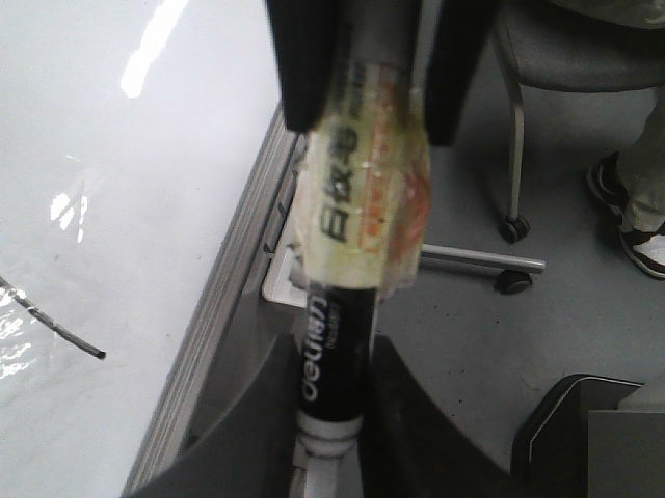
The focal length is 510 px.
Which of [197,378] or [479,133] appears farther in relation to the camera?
[479,133]

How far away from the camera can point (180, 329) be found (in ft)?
0.839

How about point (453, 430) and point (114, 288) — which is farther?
point (114, 288)

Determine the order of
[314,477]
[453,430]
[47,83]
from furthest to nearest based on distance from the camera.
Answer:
[47,83] > [314,477] > [453,430]

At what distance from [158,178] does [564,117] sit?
119.9 centimetres

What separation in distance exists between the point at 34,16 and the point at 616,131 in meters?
1.256

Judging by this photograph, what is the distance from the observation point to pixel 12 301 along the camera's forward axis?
21.5 cm

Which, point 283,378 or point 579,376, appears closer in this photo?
point 283,378

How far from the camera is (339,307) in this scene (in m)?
0.092

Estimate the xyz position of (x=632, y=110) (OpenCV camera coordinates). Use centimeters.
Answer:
(70.6, -27.8, 122.1)

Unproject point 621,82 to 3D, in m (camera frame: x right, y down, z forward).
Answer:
(0.434, -0.219, 0.777)

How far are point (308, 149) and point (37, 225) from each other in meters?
0.183

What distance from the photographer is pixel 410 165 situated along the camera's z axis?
0.093m

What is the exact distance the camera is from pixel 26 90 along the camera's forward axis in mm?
234

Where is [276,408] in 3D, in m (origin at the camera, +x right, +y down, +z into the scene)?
(-0.009, 0.029, 0.081)

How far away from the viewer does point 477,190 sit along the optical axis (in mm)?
1186

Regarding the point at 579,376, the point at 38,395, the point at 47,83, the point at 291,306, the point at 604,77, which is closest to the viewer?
the point at 38,395

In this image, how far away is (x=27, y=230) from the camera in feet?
0.732

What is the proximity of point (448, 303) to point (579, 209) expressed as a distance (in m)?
0.360

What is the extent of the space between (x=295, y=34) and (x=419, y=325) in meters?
1.042

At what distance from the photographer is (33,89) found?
0.773 feet

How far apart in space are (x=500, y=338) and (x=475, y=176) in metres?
0.384

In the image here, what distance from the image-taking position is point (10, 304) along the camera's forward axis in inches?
8.44
